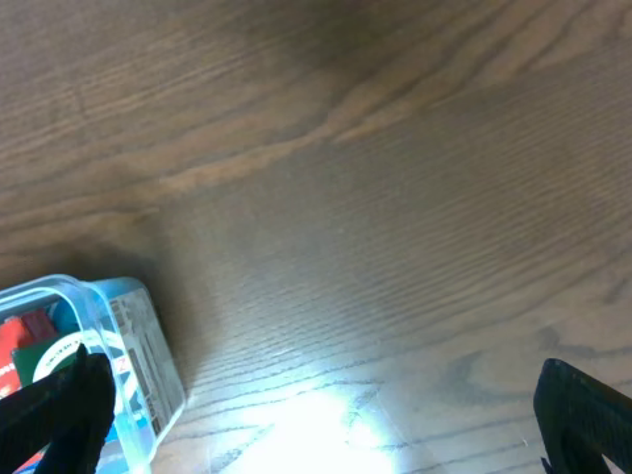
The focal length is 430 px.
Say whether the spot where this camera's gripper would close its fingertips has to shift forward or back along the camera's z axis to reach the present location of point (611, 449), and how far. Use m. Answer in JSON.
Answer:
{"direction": "back", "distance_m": 0.025}

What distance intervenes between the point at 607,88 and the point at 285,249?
261 millimetres

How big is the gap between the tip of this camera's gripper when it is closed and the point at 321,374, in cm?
23.5

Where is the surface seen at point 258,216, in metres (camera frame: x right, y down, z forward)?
(-0.042, -0.015, 0.319)

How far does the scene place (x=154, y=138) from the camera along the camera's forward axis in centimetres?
32.2

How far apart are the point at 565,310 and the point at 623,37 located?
0.201 meters

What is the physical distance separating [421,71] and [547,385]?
267 mm

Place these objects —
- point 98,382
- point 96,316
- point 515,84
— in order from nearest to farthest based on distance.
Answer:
point 98,382 → point 96,316 → point 515,84

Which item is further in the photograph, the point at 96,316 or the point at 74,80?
the point at 74,80

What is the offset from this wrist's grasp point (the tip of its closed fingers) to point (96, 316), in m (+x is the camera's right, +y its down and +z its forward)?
(-0.129, 0.012, 0.155)

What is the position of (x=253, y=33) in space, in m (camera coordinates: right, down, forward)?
(-0.046, -0.150, 0.315)

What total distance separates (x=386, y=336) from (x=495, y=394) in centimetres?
9.1

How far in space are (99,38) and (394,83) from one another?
22.3 cm

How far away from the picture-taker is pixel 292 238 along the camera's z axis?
0.318 metres

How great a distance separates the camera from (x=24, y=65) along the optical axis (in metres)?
0.325

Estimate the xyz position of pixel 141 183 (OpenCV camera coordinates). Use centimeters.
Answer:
(-13.1, -4.0, 32.3)

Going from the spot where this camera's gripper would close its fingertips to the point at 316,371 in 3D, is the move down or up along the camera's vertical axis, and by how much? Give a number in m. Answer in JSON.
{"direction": "down", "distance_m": 0.066}

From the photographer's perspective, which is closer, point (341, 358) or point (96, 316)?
point (96, 316)

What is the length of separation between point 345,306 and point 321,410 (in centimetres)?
8.1

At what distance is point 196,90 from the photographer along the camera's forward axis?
0.319 meters

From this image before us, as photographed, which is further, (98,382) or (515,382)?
(515,382)

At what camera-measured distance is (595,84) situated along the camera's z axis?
0.301 m

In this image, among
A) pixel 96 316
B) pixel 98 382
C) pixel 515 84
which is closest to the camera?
pixel 98 382

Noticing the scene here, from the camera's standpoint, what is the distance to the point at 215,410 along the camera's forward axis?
32.5 cm

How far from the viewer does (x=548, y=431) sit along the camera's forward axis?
90mm

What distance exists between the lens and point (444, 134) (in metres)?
0.309

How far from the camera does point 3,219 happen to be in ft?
1.083
